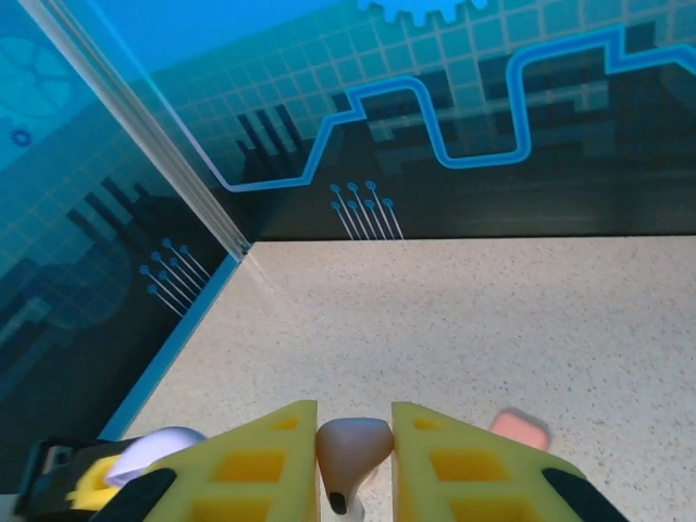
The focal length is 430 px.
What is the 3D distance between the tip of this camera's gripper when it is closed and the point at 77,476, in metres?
0.167

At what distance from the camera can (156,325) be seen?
0.868 meters

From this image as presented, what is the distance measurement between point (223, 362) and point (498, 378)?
1.544 ft

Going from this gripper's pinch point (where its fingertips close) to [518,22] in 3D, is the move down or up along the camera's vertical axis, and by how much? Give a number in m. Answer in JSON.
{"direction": "up", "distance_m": 0.301}

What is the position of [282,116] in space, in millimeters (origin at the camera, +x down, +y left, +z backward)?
(-242, 110, -692)

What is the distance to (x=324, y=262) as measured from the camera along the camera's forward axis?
839 millimetres

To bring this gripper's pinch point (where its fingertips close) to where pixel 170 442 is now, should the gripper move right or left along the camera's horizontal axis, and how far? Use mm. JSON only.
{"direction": "left", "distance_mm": 73}

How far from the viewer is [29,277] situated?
68.0 cm

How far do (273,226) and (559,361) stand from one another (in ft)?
2.060

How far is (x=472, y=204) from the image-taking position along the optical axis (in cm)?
67.5

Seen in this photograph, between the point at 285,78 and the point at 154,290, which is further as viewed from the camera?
the point at 154,290

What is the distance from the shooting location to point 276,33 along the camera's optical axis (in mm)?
585

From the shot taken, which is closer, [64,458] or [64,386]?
[64,458]

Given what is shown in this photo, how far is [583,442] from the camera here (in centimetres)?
45.1

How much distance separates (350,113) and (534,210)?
0.311 meters

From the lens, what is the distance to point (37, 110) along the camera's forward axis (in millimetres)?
682

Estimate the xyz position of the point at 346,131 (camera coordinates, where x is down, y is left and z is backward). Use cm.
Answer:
(-21.0, 0.5, -66.4)

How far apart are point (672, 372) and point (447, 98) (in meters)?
0.418

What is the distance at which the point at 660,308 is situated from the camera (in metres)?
0.514

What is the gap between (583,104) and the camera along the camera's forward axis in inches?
19.60

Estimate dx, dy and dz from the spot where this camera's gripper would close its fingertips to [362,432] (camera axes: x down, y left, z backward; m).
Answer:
(0.000, -0.001, 0.005)

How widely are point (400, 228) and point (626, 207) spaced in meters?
0.351

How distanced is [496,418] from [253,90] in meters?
0.590

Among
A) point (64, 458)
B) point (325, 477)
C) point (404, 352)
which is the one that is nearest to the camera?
point (325, 477)

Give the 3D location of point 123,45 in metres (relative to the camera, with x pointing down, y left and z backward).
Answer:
(-0.371, 0.381, -0.710)

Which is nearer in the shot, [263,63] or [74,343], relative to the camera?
[263,63]

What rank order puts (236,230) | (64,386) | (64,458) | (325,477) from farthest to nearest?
(236,230)
(64,386)
(64,458)
(325,477)
